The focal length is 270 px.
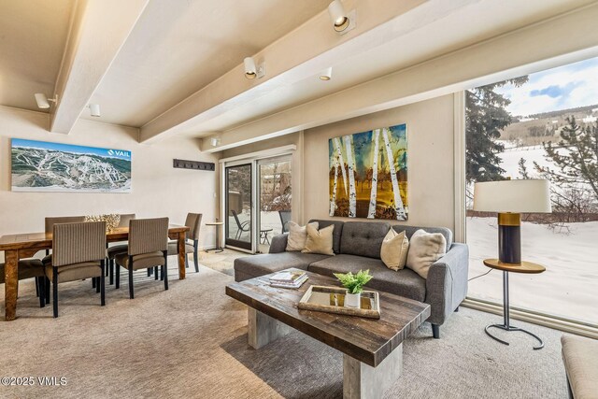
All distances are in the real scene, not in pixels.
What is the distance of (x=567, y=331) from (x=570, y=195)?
118 centimetres

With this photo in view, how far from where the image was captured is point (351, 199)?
151 inches

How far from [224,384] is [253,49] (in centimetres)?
269

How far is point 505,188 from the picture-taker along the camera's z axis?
2.12 m

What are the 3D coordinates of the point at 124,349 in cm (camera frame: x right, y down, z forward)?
(-137, 118, 210)

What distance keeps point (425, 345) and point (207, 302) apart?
7.33ft

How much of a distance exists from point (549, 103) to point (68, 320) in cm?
503

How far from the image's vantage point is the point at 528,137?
8.59ft

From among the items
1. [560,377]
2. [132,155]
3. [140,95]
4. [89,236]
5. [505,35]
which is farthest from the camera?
[132,155]

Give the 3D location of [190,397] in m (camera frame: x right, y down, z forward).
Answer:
(-0.65, 1.18, 1.60)

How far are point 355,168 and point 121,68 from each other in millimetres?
2984

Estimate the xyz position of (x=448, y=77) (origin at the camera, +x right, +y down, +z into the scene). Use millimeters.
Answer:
(1383, -1129, 2469)

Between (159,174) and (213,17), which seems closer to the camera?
(213,17)

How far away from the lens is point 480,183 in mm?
2299

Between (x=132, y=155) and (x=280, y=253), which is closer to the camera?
(x=280, y=253)

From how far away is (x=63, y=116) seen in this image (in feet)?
11.7

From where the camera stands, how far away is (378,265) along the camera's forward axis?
9.28 ft

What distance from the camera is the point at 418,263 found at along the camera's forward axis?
98.8 inches

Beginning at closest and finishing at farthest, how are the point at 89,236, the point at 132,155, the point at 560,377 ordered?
the point at 560,377
the point at 89,236
the point at 132,155

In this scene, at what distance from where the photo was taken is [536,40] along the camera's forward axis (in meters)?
2.06

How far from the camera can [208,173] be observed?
634cm

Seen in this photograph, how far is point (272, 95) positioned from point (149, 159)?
334 centimetres

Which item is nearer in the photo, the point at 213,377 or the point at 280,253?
the point at 213,377
